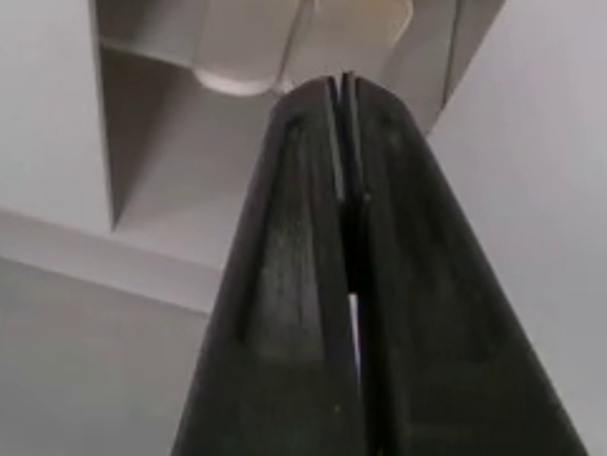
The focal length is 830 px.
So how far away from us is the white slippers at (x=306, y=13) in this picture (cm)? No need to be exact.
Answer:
72 centimeters
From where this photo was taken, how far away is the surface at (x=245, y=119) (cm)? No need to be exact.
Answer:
94 centimeters
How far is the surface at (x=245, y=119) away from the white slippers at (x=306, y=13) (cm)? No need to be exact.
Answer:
24 centimeters
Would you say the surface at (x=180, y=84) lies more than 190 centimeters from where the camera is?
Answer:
no
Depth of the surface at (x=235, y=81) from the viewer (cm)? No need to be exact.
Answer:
69 centimeters
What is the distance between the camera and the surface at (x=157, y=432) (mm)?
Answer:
938 millimeters
